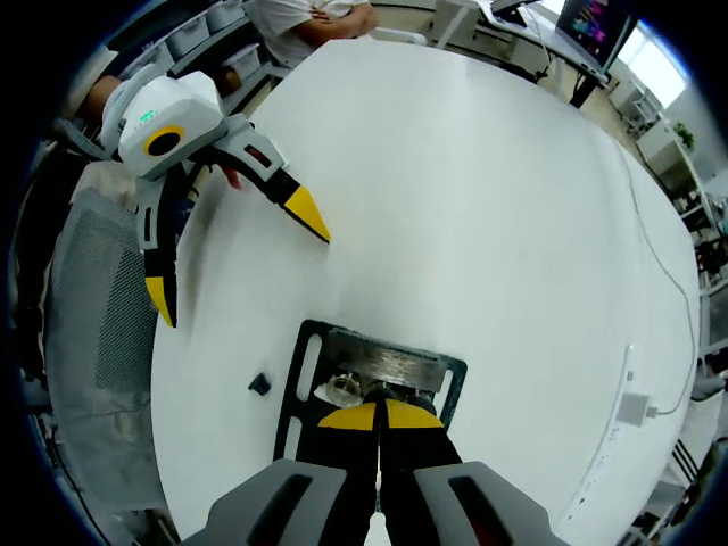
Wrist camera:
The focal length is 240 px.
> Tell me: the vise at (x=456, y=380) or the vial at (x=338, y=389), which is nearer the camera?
vial
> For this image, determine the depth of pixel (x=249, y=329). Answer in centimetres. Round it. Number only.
19
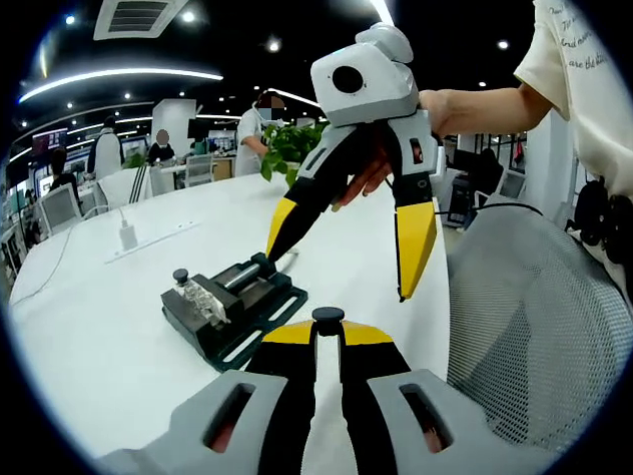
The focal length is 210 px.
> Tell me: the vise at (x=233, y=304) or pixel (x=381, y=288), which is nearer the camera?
vise at (x=233, y=304)
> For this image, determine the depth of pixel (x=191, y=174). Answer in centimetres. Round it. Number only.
273
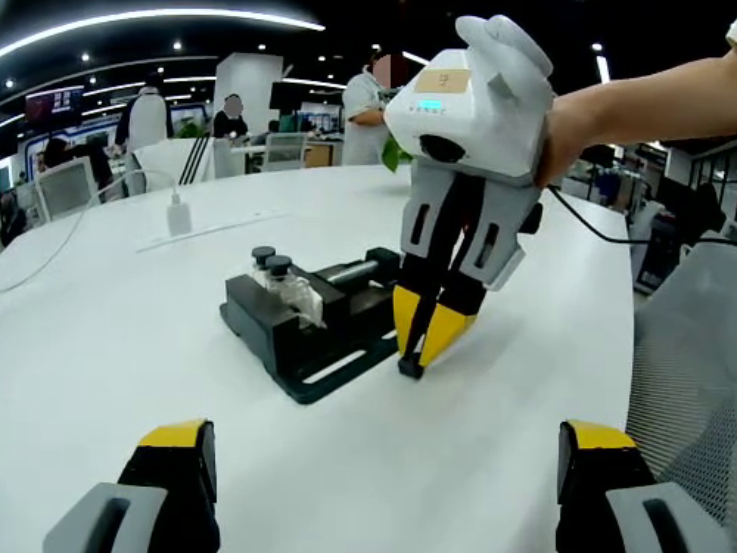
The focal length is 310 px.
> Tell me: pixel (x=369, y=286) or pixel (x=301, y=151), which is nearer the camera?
pixel (x=369, y=286)
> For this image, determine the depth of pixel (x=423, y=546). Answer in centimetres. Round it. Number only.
10
